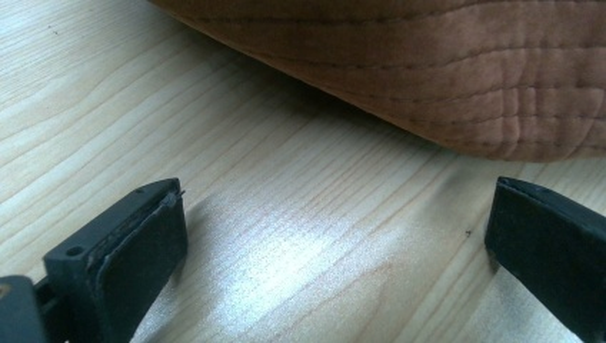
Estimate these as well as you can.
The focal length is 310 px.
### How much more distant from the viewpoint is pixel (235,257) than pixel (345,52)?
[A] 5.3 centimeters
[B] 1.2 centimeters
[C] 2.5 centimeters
C

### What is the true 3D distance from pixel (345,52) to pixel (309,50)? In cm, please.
0.9 centimeters

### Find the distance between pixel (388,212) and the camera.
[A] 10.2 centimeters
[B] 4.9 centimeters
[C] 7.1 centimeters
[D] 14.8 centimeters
A

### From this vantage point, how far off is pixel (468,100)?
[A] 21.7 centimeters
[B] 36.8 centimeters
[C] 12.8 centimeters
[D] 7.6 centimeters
D

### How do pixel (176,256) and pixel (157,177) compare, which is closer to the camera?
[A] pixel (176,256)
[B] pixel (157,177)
A

